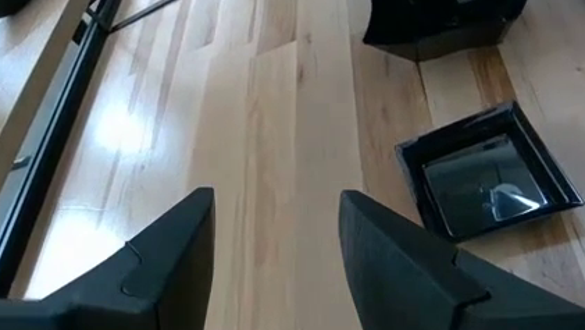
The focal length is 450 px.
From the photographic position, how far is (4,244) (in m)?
0.386

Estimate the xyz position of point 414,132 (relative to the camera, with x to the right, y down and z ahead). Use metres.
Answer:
(0.071, -0.019, 0.272)

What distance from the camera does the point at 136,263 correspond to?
0.219ft

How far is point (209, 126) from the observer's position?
36.6cm

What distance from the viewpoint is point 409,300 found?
0.252 ft

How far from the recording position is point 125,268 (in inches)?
2.55

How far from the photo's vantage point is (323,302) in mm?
245

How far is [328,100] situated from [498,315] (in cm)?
26.7

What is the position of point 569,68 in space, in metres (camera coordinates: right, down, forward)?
(0.144, -0.051, 0.249)

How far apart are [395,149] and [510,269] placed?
0.078m

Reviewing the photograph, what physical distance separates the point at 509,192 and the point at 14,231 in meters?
0.401

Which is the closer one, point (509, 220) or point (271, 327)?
point (509, 220)

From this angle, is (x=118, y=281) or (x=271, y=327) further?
(x=271, y=327)

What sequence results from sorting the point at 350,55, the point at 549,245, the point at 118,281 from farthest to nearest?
the point at 350,55
the point at 549,245
the point at 118,281

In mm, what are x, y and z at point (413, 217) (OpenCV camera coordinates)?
(62, 27, 246)

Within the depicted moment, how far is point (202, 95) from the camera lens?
0.392 metres

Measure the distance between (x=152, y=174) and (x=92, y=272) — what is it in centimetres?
31.8

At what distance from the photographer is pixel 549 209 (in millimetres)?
207

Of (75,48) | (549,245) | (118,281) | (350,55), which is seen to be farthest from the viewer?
(75,48)

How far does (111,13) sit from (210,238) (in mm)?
580

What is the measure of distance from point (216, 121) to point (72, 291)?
31.3 cm

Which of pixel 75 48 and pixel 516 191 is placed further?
pixel 75 48

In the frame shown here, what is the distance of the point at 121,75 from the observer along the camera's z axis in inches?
19.07
